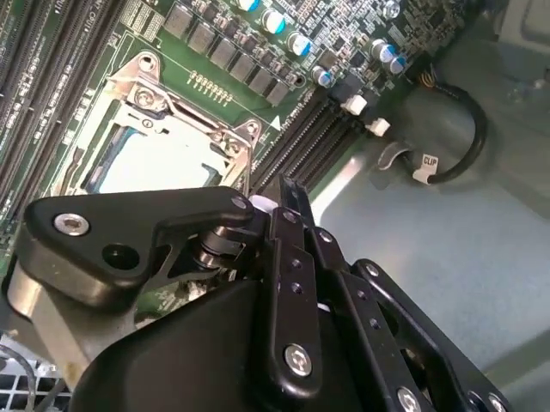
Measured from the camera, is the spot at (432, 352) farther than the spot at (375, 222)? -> No
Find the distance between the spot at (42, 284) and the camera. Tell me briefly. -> The depth is 6 cm.
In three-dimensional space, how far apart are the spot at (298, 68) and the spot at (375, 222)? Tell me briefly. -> Somewhere around 9 cm.
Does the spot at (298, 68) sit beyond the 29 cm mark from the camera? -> No
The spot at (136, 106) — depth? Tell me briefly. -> It's about 15 cm away.
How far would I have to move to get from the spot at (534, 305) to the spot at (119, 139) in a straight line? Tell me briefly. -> Close to 18 cm.
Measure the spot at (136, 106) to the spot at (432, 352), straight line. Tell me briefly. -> They're about 14 cm apart.
